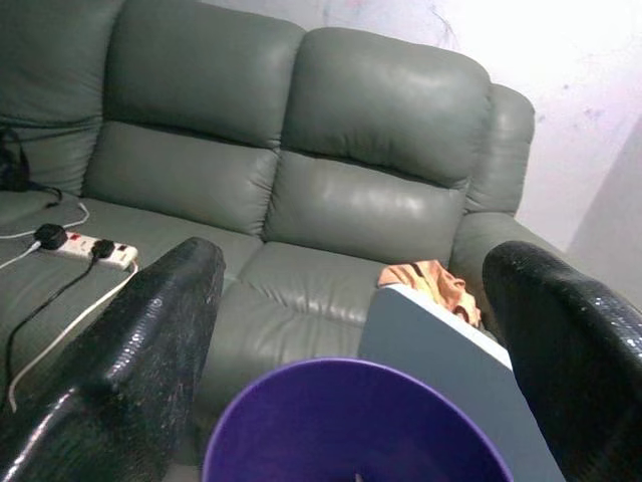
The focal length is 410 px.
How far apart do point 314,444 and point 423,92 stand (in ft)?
2.817

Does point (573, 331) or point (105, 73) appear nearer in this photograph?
point (573, 331)

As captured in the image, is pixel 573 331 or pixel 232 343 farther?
pixel 232 343

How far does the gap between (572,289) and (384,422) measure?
46.9 centimetres

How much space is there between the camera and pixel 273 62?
1.056 m

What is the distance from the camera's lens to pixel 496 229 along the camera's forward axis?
102.8cm

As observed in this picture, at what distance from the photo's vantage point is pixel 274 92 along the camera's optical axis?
1065 millimetres

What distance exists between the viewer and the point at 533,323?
8.0 cm

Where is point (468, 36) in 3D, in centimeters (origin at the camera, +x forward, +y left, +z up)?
(122.2, -45.1, 60.6)

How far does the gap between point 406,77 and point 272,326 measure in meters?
0.708

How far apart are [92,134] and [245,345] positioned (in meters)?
0.809

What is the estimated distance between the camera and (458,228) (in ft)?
3.620

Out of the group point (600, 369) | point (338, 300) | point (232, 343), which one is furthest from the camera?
point (338, 300)

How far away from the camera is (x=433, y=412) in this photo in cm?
45.4

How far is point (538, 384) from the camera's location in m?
0.078

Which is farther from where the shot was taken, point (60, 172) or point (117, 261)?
point (60, 172)

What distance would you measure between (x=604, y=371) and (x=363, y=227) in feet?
3.274

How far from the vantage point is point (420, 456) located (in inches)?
18.31

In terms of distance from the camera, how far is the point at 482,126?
1080 mm

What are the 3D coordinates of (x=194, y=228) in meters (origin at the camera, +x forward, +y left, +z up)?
(1.024, 0.316, 0.023)

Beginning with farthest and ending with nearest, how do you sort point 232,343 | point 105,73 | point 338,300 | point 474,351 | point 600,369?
point 105,73
point 338,300
point 232,343
point 474,351
point 600,369

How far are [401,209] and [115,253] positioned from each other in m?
0.683

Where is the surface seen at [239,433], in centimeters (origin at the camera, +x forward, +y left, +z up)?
(39.5, 7.8, -19.0)
